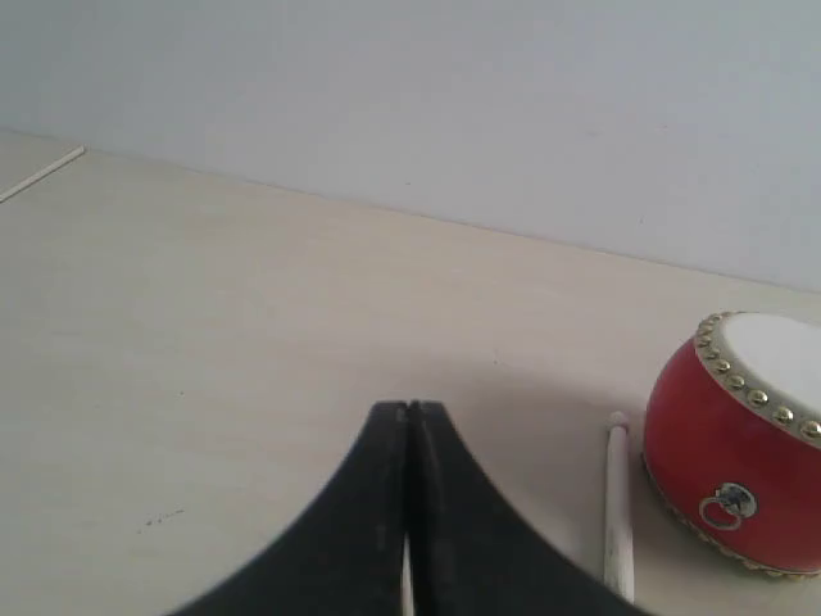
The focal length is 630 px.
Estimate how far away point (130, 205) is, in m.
0.592
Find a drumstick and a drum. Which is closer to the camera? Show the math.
Drumstick: pixel (618, 515), depth ≈ 36.8 cm
Drum: pixel (738, 449), depth ≈ 32.4 cm
Comparison: 32.4 < 36.8
Closer to the camera: drum
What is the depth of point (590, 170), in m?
0.649
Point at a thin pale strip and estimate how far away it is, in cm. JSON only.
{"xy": [41, 173], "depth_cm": 61.4}
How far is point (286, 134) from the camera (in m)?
0.657
